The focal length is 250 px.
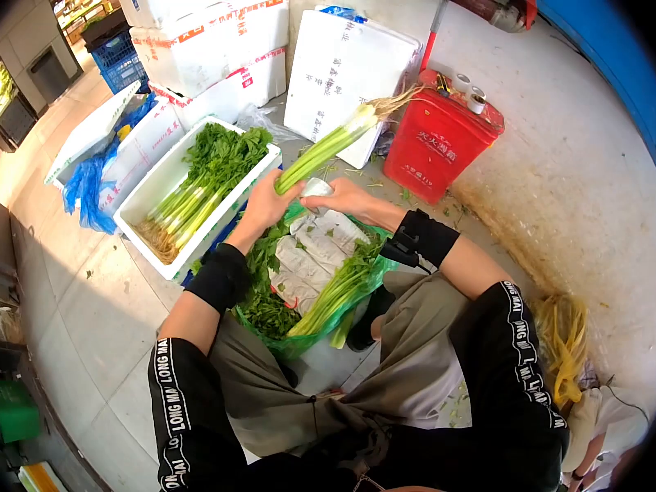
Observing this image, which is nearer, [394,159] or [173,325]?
[173,325]

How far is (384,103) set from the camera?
402mm

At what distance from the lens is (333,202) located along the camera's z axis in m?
0.42

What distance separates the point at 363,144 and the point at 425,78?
1.337ft

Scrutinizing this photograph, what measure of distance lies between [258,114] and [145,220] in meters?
0.71

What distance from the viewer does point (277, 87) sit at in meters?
1.16

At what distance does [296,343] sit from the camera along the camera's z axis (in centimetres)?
68.6

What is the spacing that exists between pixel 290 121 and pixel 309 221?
0.57 m

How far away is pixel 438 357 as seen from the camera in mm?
359

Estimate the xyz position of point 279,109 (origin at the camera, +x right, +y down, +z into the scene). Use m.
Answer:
(-0.249, -0.738, 1.190)

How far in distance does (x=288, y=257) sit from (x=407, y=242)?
485mm

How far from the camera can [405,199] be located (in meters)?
1.04

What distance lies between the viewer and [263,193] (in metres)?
0.40

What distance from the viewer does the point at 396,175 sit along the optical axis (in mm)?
1022

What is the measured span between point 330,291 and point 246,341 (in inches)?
14.67

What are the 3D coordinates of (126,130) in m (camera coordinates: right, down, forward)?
(-0.816, -0.479, 0.699)

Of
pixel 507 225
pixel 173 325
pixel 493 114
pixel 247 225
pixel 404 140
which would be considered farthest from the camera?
pixel 507 225

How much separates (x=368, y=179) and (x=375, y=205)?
712 mm

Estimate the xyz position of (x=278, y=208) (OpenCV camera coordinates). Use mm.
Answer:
(-82, -62, 408)

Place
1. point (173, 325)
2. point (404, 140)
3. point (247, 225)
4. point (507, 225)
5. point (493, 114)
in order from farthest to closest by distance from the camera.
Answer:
point (507, 225) → point (404, 140) → point (493, 114) → point (247, 225) → point (173, 325)

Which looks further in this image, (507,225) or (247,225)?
(507,225)

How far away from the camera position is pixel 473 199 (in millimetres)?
1005

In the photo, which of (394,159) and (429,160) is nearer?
(429,160)
